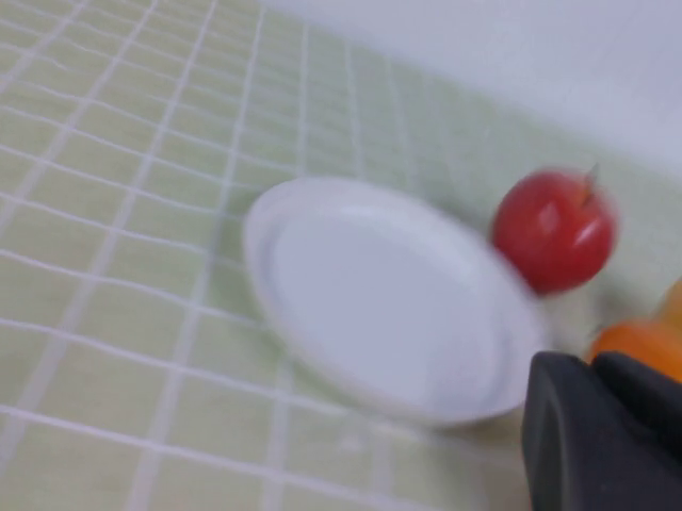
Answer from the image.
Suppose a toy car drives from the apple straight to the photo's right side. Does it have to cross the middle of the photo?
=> no
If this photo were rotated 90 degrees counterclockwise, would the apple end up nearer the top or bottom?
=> top
